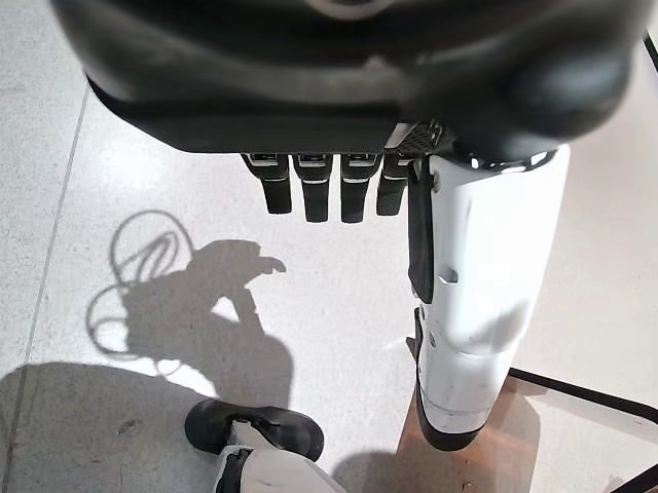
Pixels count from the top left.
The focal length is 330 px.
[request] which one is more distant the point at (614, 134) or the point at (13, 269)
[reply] point at (614, 134)
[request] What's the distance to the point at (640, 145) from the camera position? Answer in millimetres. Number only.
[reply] 1129
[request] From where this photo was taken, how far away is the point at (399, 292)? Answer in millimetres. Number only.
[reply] 605
